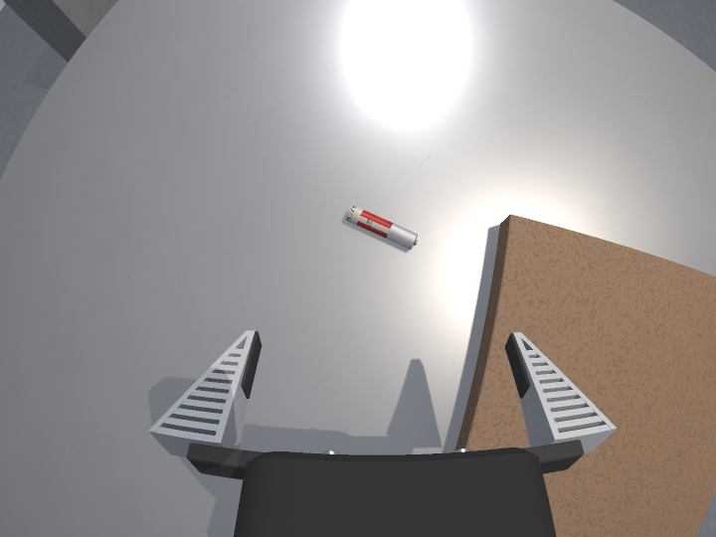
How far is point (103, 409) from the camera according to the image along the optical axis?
22.1 centimetres

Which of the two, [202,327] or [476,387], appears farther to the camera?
[202,327]

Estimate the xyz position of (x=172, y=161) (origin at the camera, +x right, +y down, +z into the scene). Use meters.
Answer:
(-0.141, -0.081, 0.250)

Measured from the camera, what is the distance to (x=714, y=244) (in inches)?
8.37

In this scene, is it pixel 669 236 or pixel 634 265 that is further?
pixel 669 236

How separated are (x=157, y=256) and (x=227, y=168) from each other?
8.0 cm

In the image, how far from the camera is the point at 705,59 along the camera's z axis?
1149mm

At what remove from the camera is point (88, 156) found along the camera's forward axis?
0.850ft

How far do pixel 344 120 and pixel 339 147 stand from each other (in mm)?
22

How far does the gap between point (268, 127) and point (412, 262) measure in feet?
0.46

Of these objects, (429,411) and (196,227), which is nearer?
(429,411)

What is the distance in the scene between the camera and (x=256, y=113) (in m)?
0.25

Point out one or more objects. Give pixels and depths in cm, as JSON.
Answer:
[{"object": "box", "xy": [621, 361], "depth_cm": 18.5}, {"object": "battery", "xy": [382, 227], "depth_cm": 22.0}]

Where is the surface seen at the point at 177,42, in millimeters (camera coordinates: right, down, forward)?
(-169, -212, 273)

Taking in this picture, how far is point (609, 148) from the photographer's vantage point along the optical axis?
0.759 feet

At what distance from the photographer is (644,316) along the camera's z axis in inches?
7.42

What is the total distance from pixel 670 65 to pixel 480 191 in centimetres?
28.9

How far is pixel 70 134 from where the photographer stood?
0.27m
